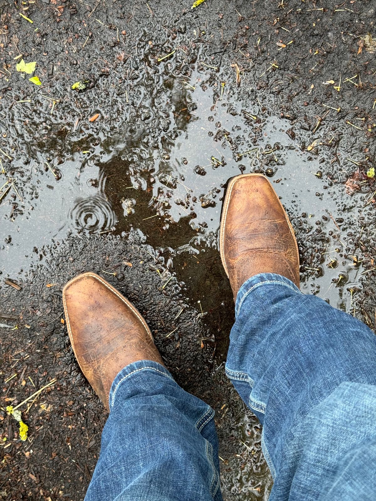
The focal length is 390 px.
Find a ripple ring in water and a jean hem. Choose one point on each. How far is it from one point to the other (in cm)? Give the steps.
Ripple ring in water: at (92, 215), depth ≈ 56.9 cm
Jean hem: at (259, 282), depth ≈ 54.2 cm
Difference across the image ≈ 26.0 cm
Depth difference = 56.9 - 54.2 = 2.7 cm
Distance = sqrt(difference across the image^2 + depth difference^2) = sqrt(26.0^2 + 2.7^2) = 26.1 cm
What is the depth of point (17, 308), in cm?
56.6
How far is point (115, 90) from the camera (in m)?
0.559
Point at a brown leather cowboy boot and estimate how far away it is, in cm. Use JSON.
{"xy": [105, 332], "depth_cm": 56.8}
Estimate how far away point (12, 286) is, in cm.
56.6
